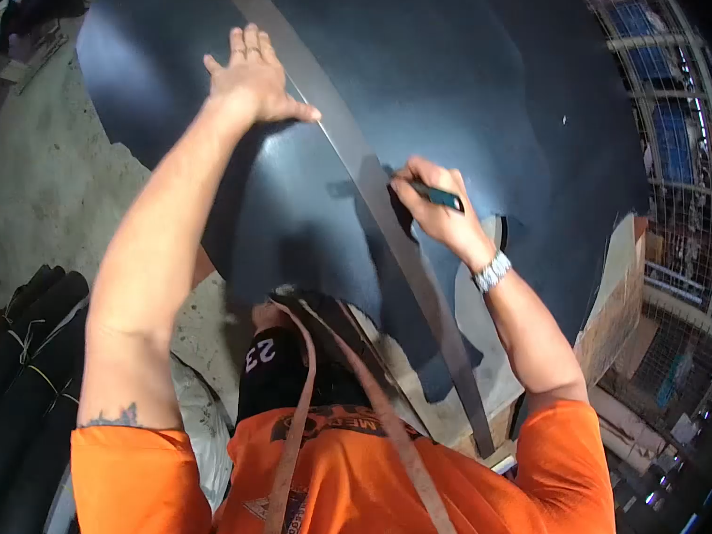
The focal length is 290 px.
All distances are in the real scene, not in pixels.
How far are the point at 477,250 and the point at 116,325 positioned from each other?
34.4cm

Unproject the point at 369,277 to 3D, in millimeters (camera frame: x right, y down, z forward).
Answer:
(20, 16, 422)

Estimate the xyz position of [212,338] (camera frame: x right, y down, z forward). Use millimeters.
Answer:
(-678, 343, 1220)

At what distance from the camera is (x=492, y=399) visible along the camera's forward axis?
61.2 centimetres

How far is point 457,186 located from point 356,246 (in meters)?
0.164

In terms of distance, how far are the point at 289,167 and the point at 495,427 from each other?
0.894 metres

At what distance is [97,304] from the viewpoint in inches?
5.70

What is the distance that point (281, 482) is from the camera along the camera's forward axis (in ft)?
0.547

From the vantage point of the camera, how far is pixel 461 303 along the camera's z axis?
0.495 meters

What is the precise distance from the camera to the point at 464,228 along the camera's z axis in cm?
30.5

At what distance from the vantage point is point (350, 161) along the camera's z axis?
365 millimetres

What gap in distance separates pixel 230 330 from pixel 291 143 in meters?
1.124

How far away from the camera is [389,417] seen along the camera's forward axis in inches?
9.48

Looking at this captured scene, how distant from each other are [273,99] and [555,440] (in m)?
0.455

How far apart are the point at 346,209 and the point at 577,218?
0.552 metres

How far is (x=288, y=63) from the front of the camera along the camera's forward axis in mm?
308

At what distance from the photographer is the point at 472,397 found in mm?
581

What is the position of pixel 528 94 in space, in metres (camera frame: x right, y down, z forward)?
(0.347, -0.333, 0.414)
